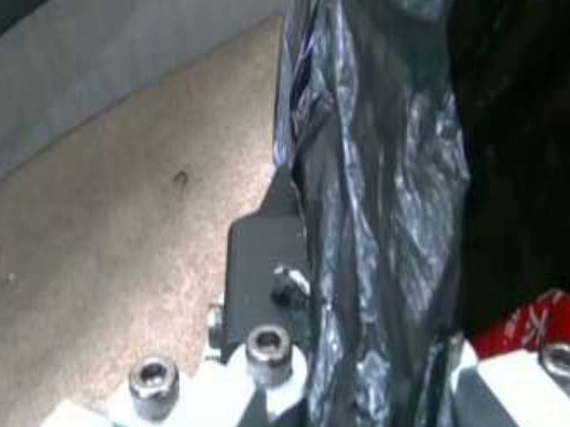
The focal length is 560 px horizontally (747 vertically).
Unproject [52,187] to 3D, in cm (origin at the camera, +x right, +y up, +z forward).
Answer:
(-26.4, 2.2, 61.2)

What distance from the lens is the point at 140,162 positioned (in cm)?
62.2

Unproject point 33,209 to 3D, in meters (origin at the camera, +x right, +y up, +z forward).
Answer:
(-0.278, 0.003, 0.596)

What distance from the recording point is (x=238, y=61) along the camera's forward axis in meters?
0.686

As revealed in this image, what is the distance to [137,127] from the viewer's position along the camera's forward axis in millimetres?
649

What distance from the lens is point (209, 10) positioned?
2.167ft

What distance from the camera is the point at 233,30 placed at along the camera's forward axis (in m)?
0.693

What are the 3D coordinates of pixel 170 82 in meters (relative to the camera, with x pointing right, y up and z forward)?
(-0.142, 0.122, 0.680)

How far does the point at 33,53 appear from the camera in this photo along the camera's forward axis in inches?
22.03

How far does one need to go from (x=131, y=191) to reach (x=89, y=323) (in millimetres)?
128

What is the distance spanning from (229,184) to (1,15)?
0.828 feet

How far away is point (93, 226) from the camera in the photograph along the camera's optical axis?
58.2cm

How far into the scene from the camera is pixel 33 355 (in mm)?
508

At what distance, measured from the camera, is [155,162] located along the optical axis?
620 millimetres
